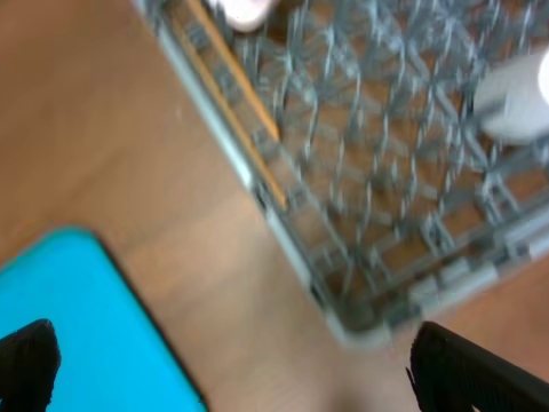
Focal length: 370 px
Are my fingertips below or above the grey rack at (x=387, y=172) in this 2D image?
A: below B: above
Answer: A
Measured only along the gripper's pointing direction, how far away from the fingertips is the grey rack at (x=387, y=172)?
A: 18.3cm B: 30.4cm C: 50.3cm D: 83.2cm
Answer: B
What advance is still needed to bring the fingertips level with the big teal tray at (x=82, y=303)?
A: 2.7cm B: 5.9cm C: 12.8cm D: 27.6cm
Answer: D
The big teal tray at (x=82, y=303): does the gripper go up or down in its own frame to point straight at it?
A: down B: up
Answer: A
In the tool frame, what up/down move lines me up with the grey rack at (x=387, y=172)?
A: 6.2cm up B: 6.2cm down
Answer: B
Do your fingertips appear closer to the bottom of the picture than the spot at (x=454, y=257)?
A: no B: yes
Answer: B
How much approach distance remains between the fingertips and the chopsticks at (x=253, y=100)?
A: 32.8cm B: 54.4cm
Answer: A
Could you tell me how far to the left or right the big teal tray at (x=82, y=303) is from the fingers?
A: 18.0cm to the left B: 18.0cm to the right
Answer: A
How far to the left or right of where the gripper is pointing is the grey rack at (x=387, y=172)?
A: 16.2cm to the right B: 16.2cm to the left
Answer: A
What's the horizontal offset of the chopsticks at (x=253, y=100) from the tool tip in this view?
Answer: 1.8cm to the right
